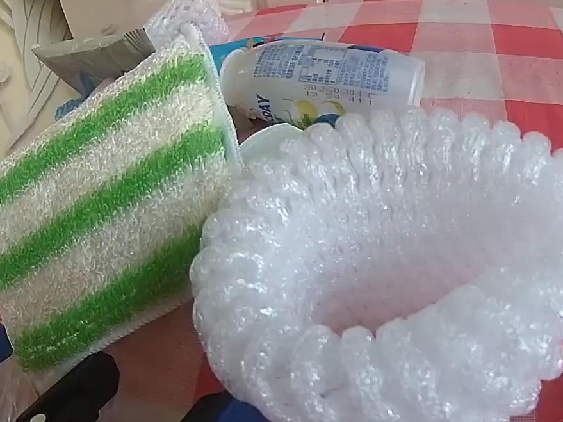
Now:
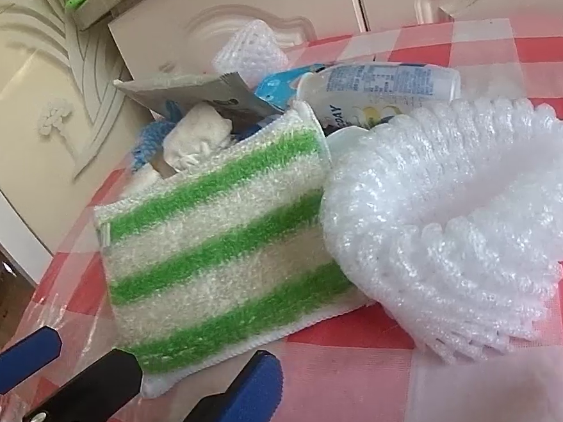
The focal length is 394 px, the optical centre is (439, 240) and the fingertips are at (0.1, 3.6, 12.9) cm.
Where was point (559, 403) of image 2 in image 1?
out of view
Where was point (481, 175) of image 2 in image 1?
[446, 230]
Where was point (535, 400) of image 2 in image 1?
out of view
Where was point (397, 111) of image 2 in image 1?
[340, 108]
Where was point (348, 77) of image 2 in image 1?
[281, 60]
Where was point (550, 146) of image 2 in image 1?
[546, 211]
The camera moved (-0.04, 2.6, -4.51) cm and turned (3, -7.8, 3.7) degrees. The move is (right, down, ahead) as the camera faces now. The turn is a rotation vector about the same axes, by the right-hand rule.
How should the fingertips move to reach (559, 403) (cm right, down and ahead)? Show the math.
In image 1: out of view, so can't triangulate
Estimated depth ≈ 12.3 cm
Right of the camera ≈ 4.1 cm
Down from the camera ≈ 5.6 cm
From the fingertips = (right, down, depth) − fingertips = (4.1, 5.6, 12.3) − (0.1, 3.6, 12.9) = (4.0, 2.0, -0.6) cm
Between the fingers? maybe
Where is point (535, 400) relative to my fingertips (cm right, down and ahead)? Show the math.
In image 1: out of view, so can't triangulate
Estimated depth ≈ 12.6 cm
Right of the camera ≈ 3.3 cm
Down from the camera ≈ 5.6 cm
From the fingertips = (right, down, depth) − fingertips = (3.3, 5.6, 12.6) − (0.1, 3.6, 12.9) = (3.2, 2.0, -0.3) cm
Between the fingers? maybe
